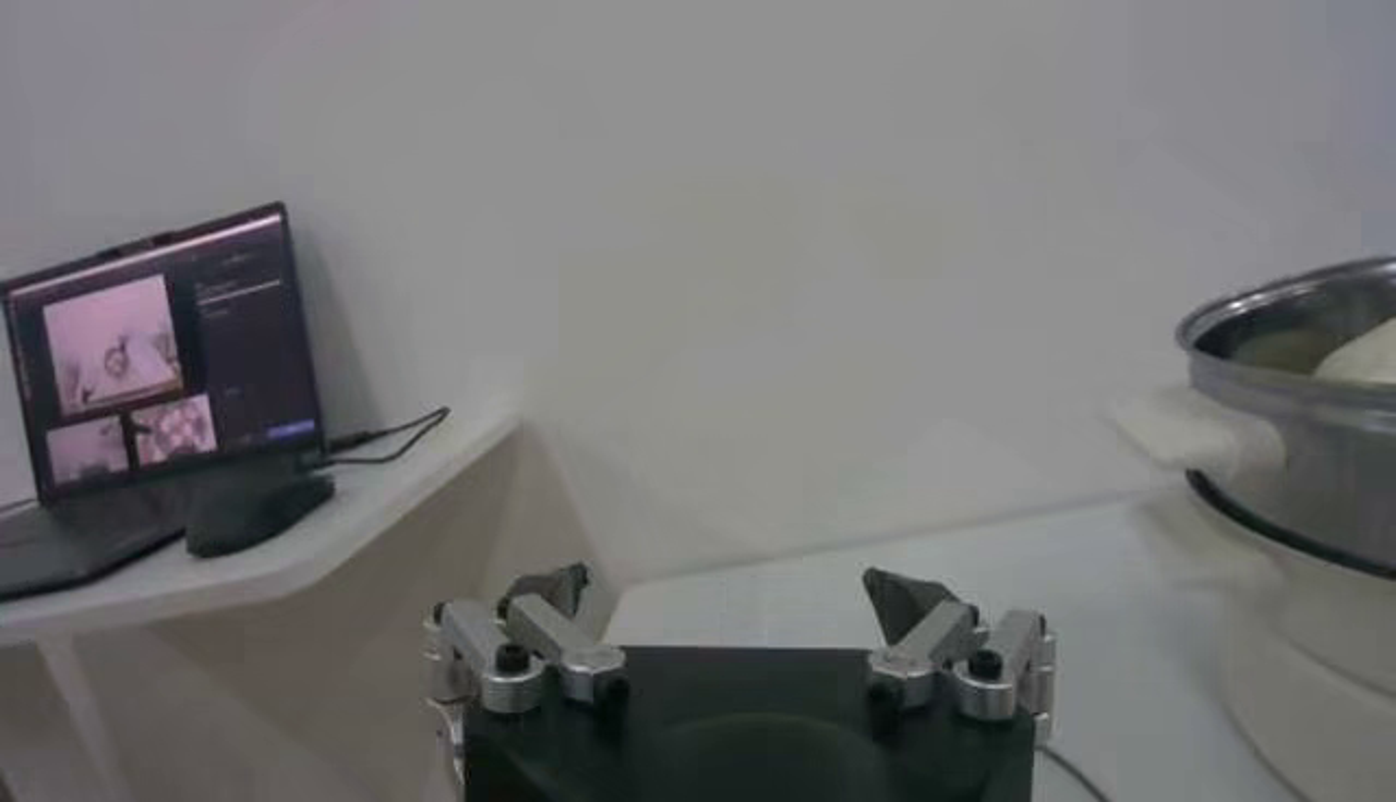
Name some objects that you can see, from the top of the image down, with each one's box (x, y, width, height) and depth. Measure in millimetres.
- black laptop: [0, 203, 323, 394], 740 mm
- white electric steamer pot: [1112, 257, 284, 545], 288 mm

